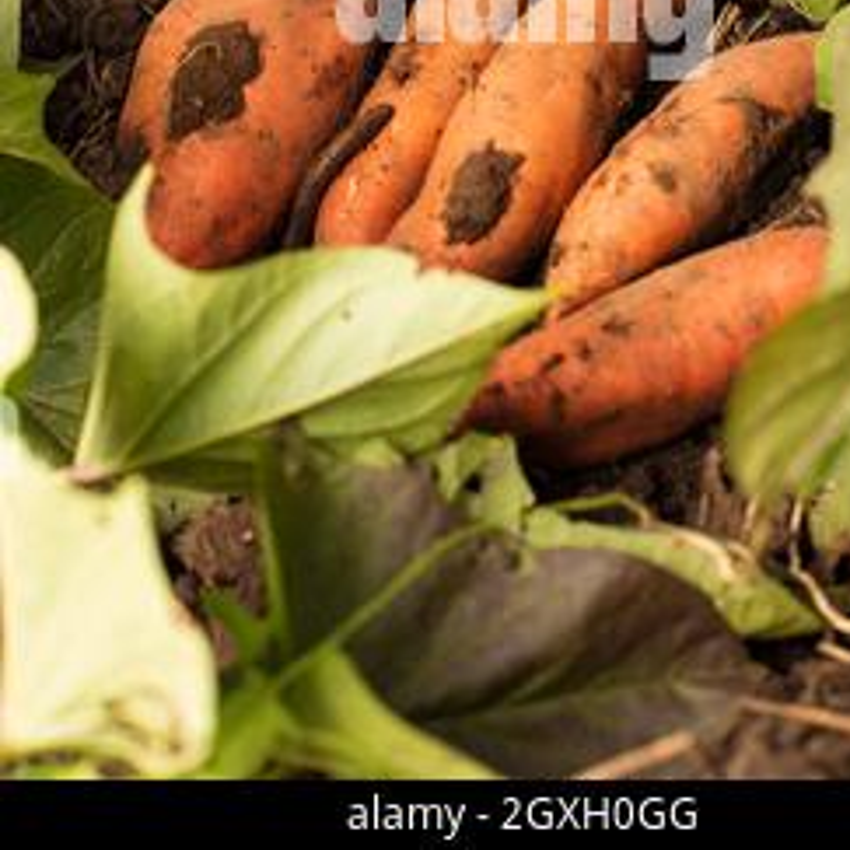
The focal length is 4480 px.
[request] If I'm looking through this camera, how far away is the pile of sweet potatoes near [484, 148]?
[reply] 1.71 m
[request] Estimate the physical length of the dirt clod near [211, 78] from the picture.
[reply] 0.05 m
[request] What distance separates the dirt clod near [211, 78] from the camera?
[reply] 1.75 m
[request] Depth to the sweet potato near [246, 68], please.
[reply] 1.76 m
[request] distance the pile of sweet potatoes near [484, 148] and the sweet potato near [246, 68]
[reply] 0.11 m
